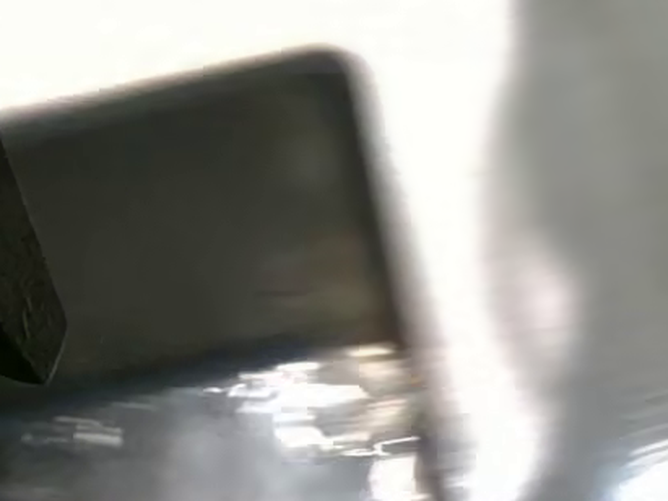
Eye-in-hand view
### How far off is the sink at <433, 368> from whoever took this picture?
304 mm

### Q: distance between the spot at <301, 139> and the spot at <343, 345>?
68 mm

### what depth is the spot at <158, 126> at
345 mm

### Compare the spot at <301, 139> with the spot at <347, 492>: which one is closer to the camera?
The spot at <347, 492>

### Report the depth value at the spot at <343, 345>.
321 mm

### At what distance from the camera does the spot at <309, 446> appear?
306 mm

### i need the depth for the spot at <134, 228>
347 mm

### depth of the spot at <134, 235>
346 mm

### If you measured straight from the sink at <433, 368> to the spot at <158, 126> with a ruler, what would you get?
117 mm

